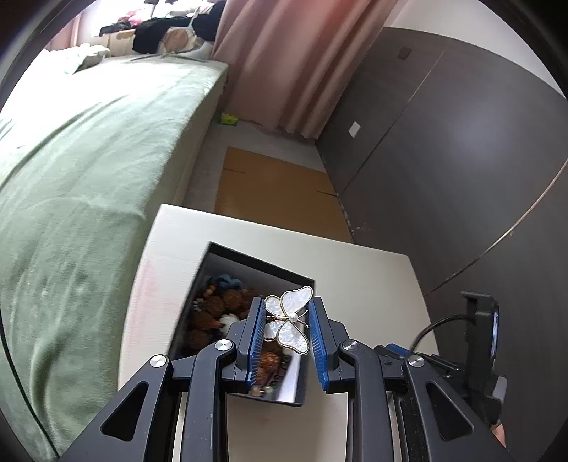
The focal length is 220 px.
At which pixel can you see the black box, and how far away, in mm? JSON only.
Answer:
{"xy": [227, 280], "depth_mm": 195}

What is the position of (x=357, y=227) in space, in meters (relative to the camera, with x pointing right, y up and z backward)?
(0.357, 0.100, -1.044)

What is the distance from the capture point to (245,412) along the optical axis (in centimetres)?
15.4

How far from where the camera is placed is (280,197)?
1.043m

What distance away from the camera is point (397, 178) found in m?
0.817

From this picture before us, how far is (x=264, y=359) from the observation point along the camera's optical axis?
168mm

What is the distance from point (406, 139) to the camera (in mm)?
765

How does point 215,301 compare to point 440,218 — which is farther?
point 440,218

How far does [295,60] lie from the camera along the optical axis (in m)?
0.969

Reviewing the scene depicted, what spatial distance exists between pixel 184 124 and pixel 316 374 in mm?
523

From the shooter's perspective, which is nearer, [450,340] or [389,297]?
[389,297]

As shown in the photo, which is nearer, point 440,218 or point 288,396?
point 288,396

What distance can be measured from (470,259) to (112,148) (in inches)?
36.37

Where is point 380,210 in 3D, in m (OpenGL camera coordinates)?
(0.425, 0.166, -0.905)

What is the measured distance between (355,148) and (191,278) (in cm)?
119.1

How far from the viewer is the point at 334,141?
1329mm

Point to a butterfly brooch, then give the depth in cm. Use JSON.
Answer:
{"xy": [288, 323], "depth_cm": 12.0}

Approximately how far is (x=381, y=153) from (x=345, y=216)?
15.47 inches

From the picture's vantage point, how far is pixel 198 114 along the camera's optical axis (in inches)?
20.44
